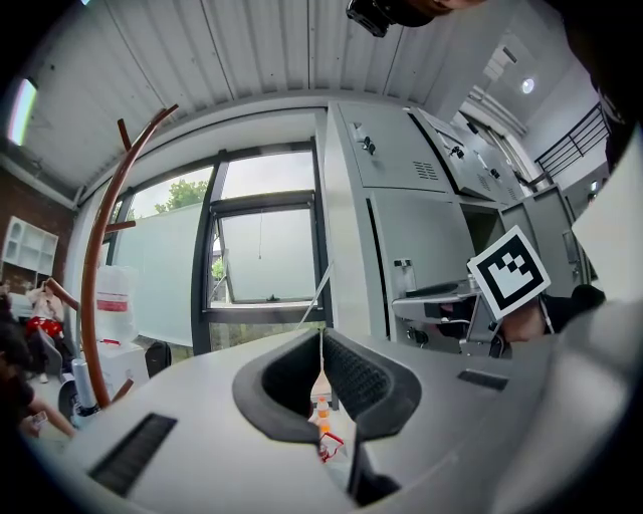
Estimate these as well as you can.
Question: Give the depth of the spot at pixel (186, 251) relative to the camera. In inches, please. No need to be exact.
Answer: Depth: 42 in.

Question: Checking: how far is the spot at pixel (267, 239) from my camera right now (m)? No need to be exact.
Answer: About 1.21 m.

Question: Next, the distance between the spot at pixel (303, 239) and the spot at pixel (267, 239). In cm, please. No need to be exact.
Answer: About 30 cm apart.

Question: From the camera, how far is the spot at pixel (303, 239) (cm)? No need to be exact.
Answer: About 121 cm.

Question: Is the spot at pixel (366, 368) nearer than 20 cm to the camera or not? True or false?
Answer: true

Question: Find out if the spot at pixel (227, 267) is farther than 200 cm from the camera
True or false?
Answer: false

